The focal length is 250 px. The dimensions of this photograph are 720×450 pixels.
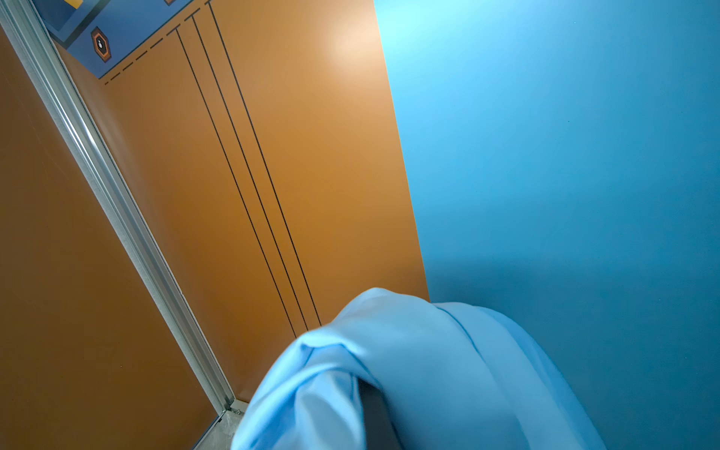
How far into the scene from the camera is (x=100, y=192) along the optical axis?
52.3cm

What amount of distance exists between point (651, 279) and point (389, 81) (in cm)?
30.7

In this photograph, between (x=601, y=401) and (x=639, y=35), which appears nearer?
(x=639, y=35)

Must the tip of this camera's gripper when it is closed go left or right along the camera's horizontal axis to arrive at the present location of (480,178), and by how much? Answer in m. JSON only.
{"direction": "right", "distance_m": 0.136}

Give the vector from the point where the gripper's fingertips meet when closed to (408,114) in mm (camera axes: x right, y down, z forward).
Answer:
(62, -154, 175)

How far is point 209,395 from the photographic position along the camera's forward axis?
2.253 feet

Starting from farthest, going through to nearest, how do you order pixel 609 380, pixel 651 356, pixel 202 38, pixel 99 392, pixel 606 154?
pixel 99 392, pixel 202 38, pixel 609 380, pixel 651 356, pixel 606 154

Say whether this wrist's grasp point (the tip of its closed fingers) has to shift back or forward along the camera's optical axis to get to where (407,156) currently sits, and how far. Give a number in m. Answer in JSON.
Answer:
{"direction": "forward", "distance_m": 0.191}

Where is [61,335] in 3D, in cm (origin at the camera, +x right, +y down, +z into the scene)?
(-53.7, 20.5, 46.8)

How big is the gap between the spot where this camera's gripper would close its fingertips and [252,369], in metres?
0.653

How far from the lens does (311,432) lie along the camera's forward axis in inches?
2.41

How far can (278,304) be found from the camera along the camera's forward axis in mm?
483

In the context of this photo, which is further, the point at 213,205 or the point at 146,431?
the point at 146,431

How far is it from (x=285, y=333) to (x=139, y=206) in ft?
1.362

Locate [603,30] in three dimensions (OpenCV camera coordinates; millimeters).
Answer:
(192, -134, 193)

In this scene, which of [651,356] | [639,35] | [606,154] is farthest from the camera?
[651,356]

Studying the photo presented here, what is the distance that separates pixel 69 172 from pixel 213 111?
14.58 inches

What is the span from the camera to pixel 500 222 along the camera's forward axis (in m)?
0.272

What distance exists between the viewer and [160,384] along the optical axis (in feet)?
1.949

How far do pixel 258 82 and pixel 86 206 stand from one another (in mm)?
476

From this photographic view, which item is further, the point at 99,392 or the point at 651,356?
the point at 99,392

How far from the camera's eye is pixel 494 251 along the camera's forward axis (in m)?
0.286

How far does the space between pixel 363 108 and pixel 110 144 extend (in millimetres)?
555

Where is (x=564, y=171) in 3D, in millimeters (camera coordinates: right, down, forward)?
(197, -40, 234)

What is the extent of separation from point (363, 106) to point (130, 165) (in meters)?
0.515

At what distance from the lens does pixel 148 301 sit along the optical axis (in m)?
0.587

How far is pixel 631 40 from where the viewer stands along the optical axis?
18.9cm
